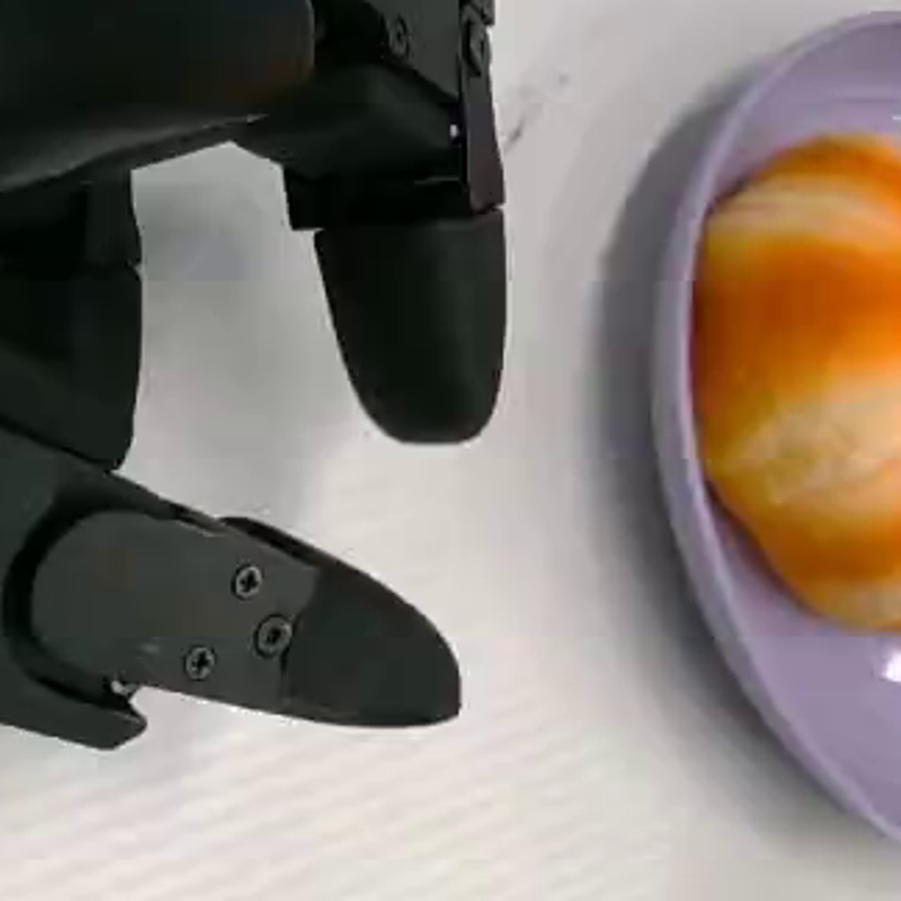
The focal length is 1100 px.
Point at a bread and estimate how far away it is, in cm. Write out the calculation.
Pixel: (855, 271)
Endpoints: (836, 136), (875, 627)
Span in the image = √((875 − 836)² + (627 − 136)²) = 493 px
Real span ≈ 10.0 cm
Distance = focal length × real span ÷ span in the image = 1100 × 10.0 ÷ 493 = 22.3 cm
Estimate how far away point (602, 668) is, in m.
0.222
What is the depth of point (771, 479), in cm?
20.7
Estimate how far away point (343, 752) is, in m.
0.198
